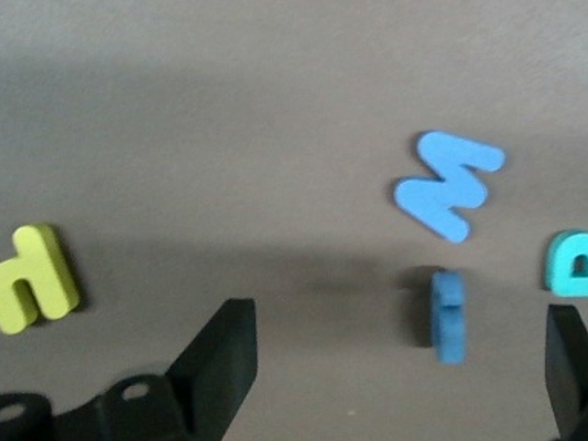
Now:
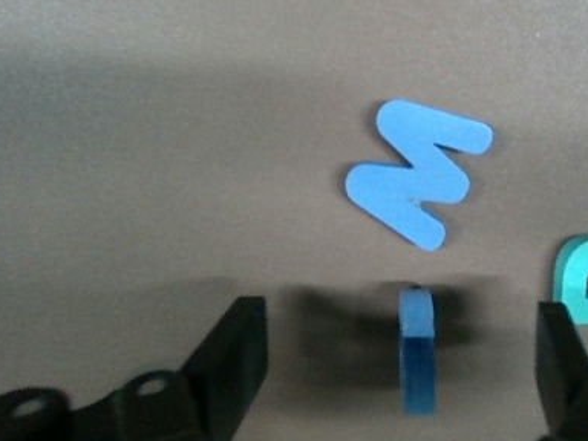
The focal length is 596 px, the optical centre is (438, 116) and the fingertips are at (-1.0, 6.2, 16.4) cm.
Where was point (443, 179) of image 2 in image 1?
[467, 190]
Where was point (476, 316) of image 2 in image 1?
[490, 291]
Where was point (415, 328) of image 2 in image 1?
[449, 298]
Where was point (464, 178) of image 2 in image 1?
[483, 189]
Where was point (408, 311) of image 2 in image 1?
[439, 289]
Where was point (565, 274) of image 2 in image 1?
[555, 260]
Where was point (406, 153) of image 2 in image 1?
[440, 171]
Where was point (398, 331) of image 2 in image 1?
[431, 303]
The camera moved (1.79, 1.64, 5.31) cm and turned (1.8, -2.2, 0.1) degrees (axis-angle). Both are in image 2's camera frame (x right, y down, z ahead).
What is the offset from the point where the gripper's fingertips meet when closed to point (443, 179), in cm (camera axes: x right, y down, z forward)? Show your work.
Match in image 1: (467, 190)
Lens distortion: small
With the camera's turn undone = (467, 190) rotated by (-1.8, 2.2, -0.1) degrees = (490, 209)
Shift in x = 490 − 443 = 47 px
Pixels from centre = 490 − 438 = 52 px
Depth = (focal length × move right − pixels from centre × move ahead) / shift = (596 × 1.79 − 52 × 5.31) / 47 = (1066.84 − 276.12) / 47 = 790.72 / 47 = 16.8 cm
Right of the camera = (x − centre x) × depth / focal length = (443 − 438) × 16.8 / 596 = 0.1 cm
Down from the camera = (y − centre y) × depth / focal length = (179 − 116) × 16.8 / 596 = 1.8 cm
Offset = (right, down, depth) − fingertips = (0.1, 1.8, 16.8) − (-1.0, 6.2, 16.4) = (1.1, -4.4, 0.4) cm
Would the fingertips close on that exact spot? no
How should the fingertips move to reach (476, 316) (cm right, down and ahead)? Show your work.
Match in image 1: (490, 291)
Lens distortion: small
With the camera's turn undone = (490, 291) rotated by (-1.8, 2.2, -0.1) degrees = (514, 312)
Shift in x = 514 − 476 = 38 px
Pixels from centre = 514 − 438 = 76 px
Depth = (focal length × move right − pixels from centre × move ahead) / shift = (596 × 1.79 − 76 × 5.31) / 38 = (1066.84 − 403.56) / 38 = 663.28 / 38 = 17.5 cm
Right of the camera = (x − centre x) × depth / focal length = (476 − 438) × 17.5 / 596 = 1.1 cm
Down from the camera = (y − centre y) × depth / focal length = (316 − 116) × 17.5 / 596 = 5.9 cm
Offset = (right, down, depth) − fingertips = (1.1, 5.9, 17.5) − (-1.0, 6.2, 16.4) = (2.1, -0.3, 1.1) cm
Would the fingertips close on that exact spot? maybe
